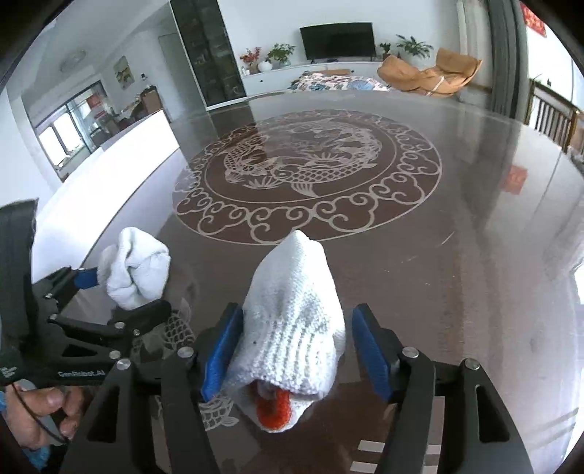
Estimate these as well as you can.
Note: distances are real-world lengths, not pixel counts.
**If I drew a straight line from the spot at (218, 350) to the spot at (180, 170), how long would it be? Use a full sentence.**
Measured in 3D, the distance from the spot at (218, 350) to the spot at (180, 170) is 33.5 cm.

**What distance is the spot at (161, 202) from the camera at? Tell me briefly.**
The depth at the spot at (161, 202) is 27.0 cm.

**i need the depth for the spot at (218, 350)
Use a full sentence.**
Looking through the camera, the spot at (218, 350) is about 7.9 cm away.

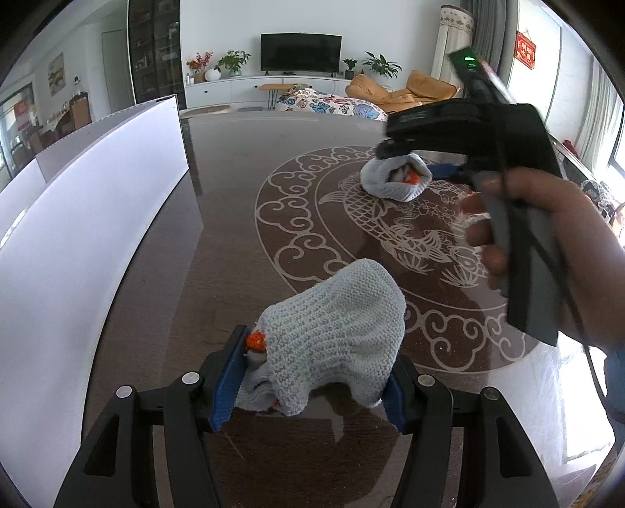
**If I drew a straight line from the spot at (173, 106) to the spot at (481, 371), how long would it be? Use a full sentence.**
Measured in 3D, the distance from the spot at (173, 106) to the spot at (481, 371) is 37.7 cm.

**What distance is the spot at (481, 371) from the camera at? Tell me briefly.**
The depth at the spot at (481, 371) is 12.5 cm.

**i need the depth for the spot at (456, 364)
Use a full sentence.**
Looking through the camera, the spot at (456, 364) is about 13.0 cm away.

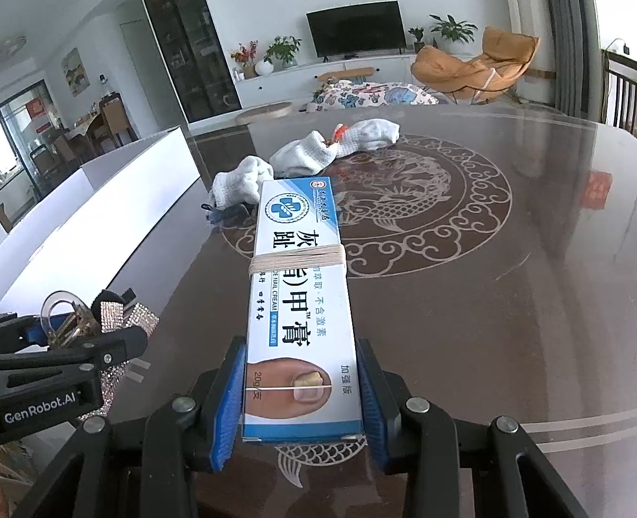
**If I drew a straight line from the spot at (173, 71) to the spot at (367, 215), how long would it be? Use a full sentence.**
Measured in 3D, the distance from the spot at (173, 71) to the spot at (367, 215) is 383.2 cm.

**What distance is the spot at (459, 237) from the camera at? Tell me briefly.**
The depth at the spot at (459, 237) is 26.5 cm.

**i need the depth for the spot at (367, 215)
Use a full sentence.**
Looking through the camera, the spot at (367, 215) is about 31.7 cm away.

